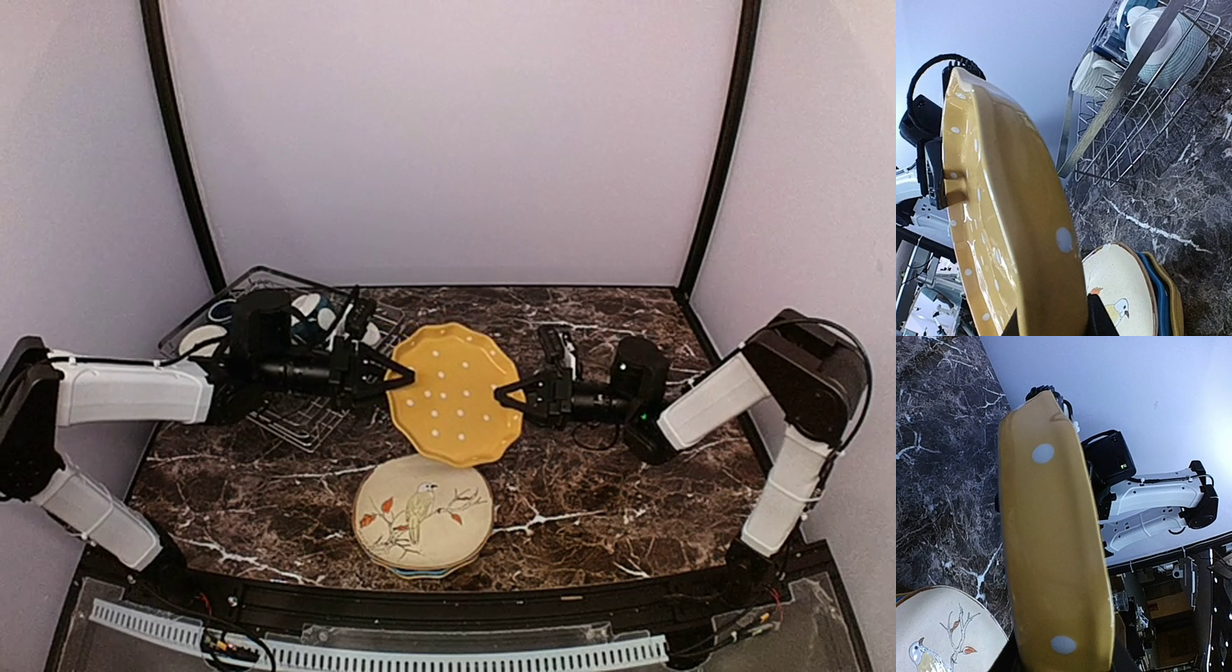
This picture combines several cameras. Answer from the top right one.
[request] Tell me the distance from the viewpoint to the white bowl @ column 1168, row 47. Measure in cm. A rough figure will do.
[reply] 25 cm.
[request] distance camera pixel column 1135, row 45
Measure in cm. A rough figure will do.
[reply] 27 cm.
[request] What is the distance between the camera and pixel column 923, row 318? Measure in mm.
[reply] 2839 mm.
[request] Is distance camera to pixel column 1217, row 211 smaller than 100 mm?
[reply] No.
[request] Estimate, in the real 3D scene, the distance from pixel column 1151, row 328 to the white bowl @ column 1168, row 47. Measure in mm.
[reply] 271 mm.
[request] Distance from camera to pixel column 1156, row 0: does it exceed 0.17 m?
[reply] Yes.
